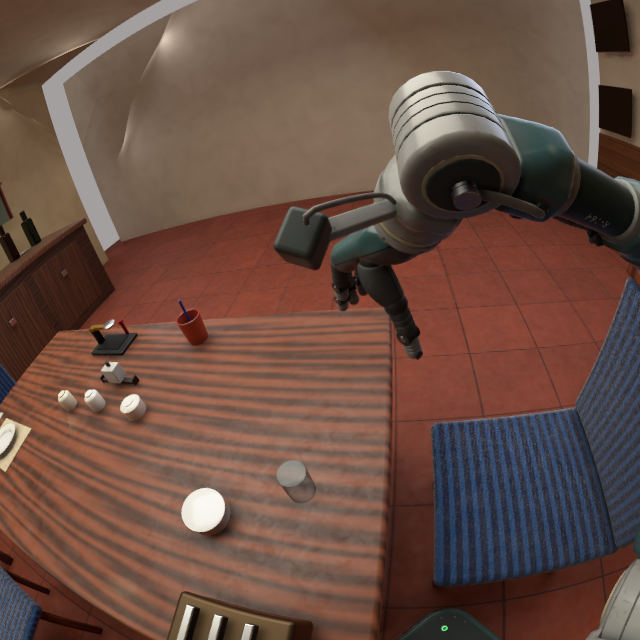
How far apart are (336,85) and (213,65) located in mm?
1841

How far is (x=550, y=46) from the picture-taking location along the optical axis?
261.5 centimetres

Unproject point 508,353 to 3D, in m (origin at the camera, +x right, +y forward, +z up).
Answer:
(1.116, 1.729, -0.198)

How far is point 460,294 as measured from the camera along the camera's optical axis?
7.414 ft

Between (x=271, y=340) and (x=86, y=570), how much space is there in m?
0.877

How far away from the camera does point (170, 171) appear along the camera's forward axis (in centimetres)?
476.7

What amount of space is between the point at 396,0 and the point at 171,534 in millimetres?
5268

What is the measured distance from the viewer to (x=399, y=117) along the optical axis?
157mm

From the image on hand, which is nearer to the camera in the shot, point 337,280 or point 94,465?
point 337,280

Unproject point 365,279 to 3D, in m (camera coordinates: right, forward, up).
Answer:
(0.039, 0.276, 0.034)

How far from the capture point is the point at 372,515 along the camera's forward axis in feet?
1.823

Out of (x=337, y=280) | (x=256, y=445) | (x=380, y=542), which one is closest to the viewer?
(x=337, y=280)

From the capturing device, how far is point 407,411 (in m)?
1.600

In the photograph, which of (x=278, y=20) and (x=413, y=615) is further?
(x=278, y=20)

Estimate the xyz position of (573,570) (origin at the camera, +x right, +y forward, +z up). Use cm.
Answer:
(99.5, 74.6, -98.3)

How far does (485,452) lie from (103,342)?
60.47 inches

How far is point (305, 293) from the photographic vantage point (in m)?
2.677

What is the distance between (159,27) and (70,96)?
7.540 ft

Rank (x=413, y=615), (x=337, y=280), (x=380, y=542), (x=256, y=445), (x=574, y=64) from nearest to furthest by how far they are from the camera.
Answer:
(x=337, y=280)
(x=380, y=542)
(x=256, y=445)
(x=413, y=615)
(x=574, y=64)

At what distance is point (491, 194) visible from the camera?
0.148 metres

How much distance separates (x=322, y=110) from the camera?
12.928 feet

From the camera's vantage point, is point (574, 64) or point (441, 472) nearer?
point (441, 472)

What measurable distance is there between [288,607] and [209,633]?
0.585ft
